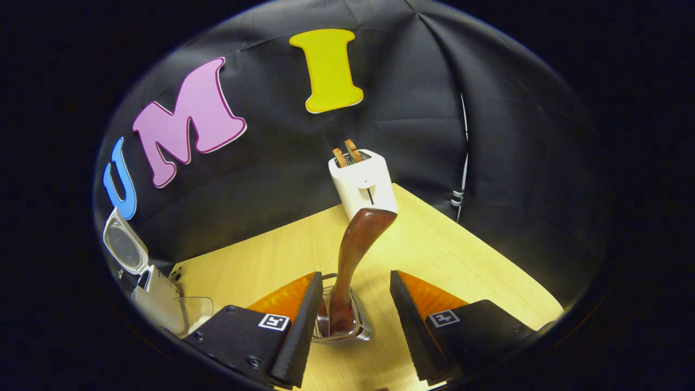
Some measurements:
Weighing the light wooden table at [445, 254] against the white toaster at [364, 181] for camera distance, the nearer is the light wooden table.
